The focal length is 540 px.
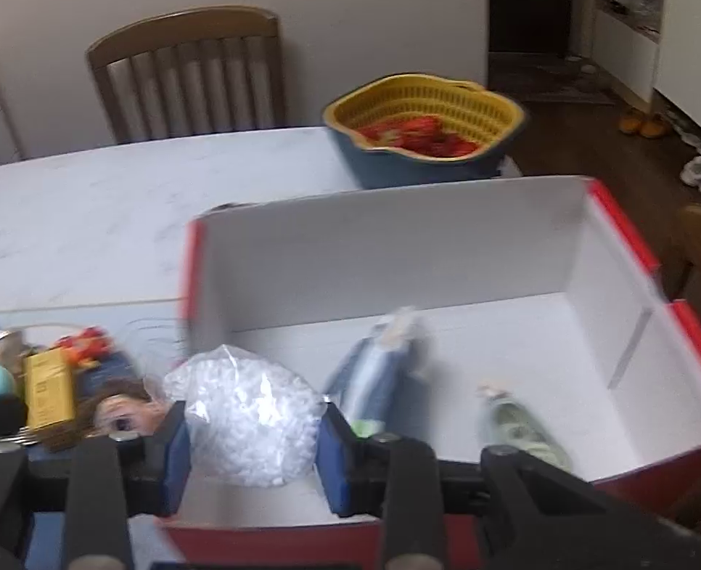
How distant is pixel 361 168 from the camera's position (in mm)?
502

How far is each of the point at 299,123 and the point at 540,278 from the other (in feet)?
3.521

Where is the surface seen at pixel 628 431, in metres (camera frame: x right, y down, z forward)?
(0.193, 0.097, 0.325)

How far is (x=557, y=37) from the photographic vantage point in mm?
2780

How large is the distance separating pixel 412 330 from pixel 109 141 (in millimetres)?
1277

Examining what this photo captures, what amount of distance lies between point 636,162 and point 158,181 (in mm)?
2118

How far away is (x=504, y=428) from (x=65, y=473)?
11.31 inches

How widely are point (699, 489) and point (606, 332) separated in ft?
0.468

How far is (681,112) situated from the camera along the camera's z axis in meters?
2.160

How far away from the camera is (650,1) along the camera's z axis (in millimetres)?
2082

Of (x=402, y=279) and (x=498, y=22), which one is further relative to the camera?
(x=498, y=22)

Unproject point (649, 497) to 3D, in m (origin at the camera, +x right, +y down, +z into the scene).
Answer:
(0.153, 0.102, 0.224)

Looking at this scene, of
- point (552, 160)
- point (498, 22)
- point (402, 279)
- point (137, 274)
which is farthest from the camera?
point (498, 22)

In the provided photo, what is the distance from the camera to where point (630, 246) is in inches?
12.22

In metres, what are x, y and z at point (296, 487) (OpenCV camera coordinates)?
(-0.030, 0.122, 0.309)

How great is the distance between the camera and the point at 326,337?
0.400 metres

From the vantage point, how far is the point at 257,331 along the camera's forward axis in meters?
0.405

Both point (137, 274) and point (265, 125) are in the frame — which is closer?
point (137, 274)

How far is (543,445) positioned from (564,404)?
50 mm

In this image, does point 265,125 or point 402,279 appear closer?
point 402,279

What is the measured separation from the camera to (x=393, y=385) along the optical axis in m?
0.294

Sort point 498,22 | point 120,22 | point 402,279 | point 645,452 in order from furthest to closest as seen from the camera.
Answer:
point 498,22, point 120,22, point 402,279, point 645,452

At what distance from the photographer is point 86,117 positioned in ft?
4.137
